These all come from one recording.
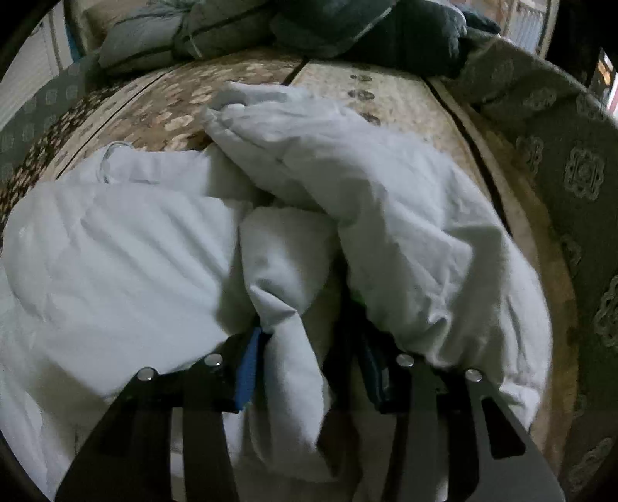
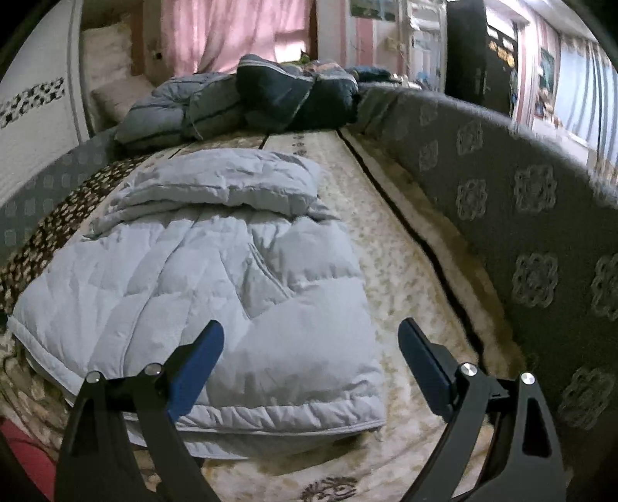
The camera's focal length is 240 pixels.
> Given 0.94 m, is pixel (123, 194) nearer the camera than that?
Yes
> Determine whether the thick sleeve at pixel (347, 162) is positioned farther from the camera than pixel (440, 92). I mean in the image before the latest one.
No
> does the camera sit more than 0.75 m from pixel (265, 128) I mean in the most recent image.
Yes
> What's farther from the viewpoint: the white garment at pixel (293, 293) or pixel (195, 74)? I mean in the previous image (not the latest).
Pixel (195, 74)
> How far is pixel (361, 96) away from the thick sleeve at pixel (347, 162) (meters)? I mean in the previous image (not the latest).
0.324 m
